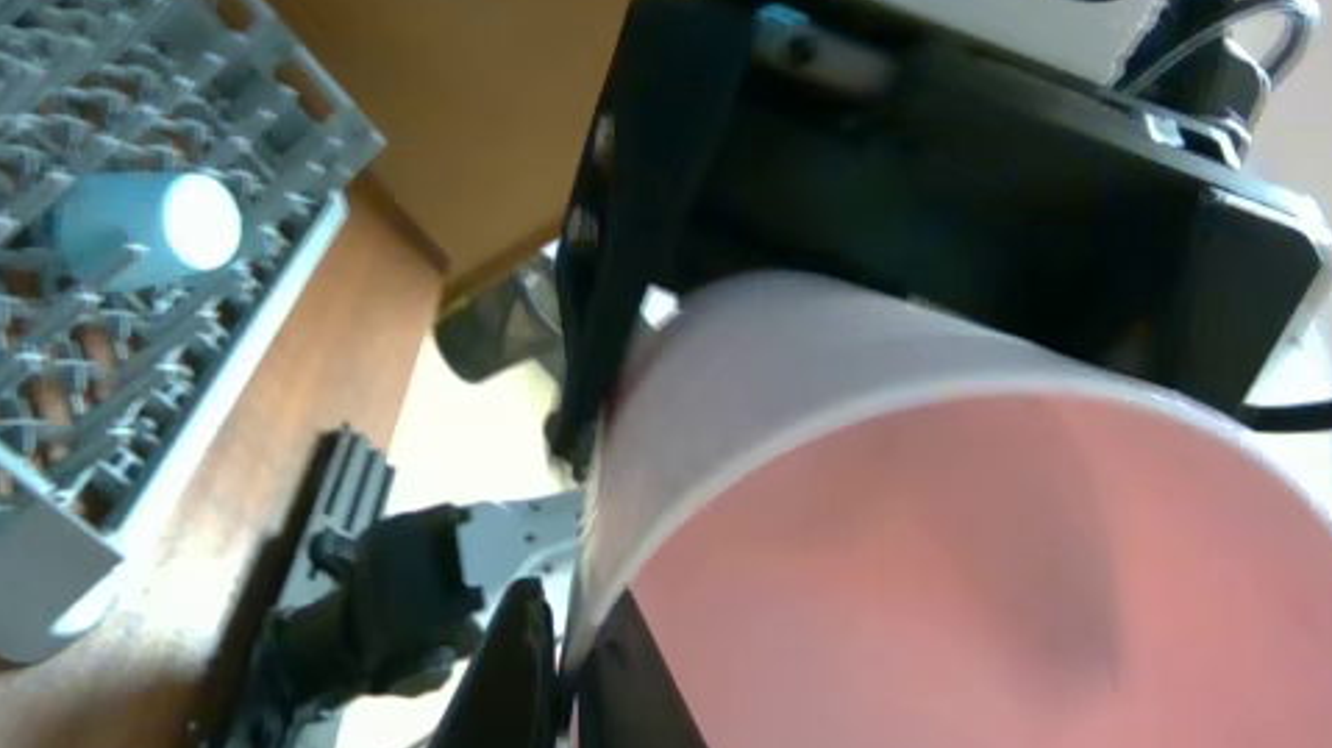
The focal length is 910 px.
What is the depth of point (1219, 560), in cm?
10.8
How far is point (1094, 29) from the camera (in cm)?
15.4
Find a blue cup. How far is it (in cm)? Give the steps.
Position in the image: (140, 223)
Edges: (51, 232), (240, 232)
Size in pixels = 240 - 51 = 189 px
True size ≈ 11.4 cm
Depth = focal length * true size / size in pixels = 910 * 11.4 / 189 = 54.9 cm
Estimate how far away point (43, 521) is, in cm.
38.3
